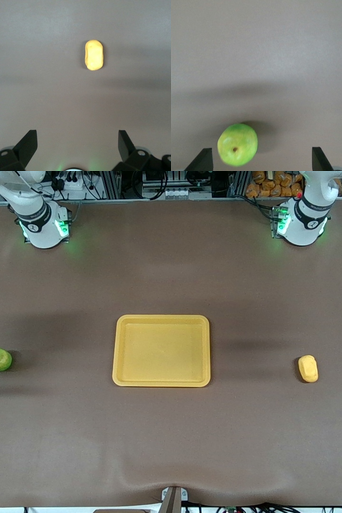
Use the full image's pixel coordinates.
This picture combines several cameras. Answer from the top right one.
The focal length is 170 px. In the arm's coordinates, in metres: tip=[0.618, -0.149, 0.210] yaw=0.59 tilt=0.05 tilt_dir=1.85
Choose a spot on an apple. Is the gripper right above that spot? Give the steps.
Apple: pixel (238, 144)
Where the gripper would land: (266, 108)
Error right in the picture: about -0.055 m
Error up in the picture: about -0.058 m
Picture right, in the arm's axes = (cos(yaw), sin(yaw)) = (cos(0.59), sin(0.59)) = (0.831, 0.556)
Picture up, in the arm's axes = (-sin(yaw), cos(yaw)) = (-0.556, 0.831)
Move = error right * picture right + error up * picture up = -0.055 * (0.831, 0.556) + (-0.058) * (-0.556, 0.831) = (-0.013, -0.079) m
Target = tip + move = (0.618, -0.149) + (-0.013, -0.079) = (0.605, -0.228) m
Length of the move = sqrt((-0.013)^2 + (-0.079)^2) = 0.080 m
Lined up (within 0.02 m)? 0.080 >= 0.02, so no
